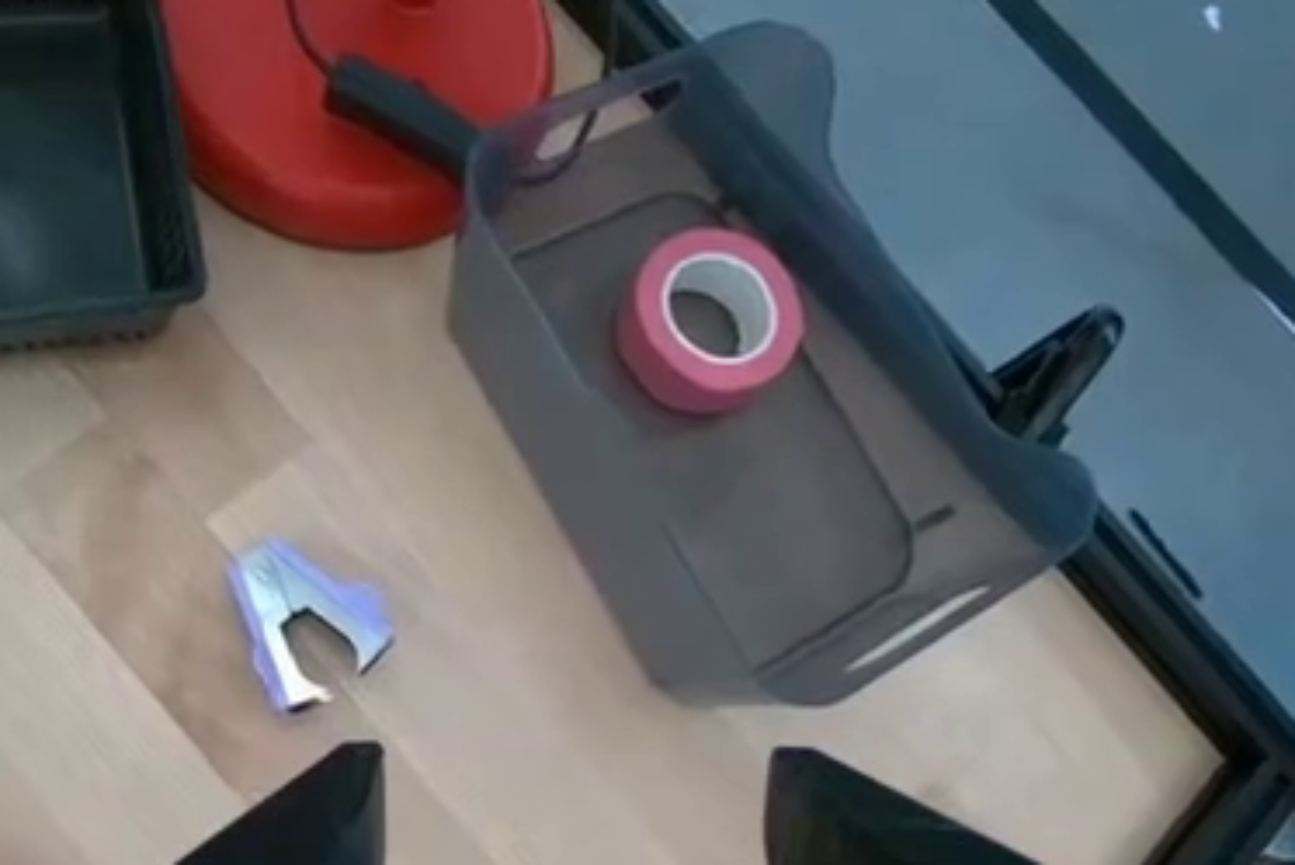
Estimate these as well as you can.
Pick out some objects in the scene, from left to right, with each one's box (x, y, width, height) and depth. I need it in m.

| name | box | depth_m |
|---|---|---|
| purple staple remover | [229, 538, 163, 174] | 0.359 |
| gray plastic bin | [451, 24, 646, 681] | 0.415 |
| red tape roll | [615, 229, 190, 188] | 0.403 |

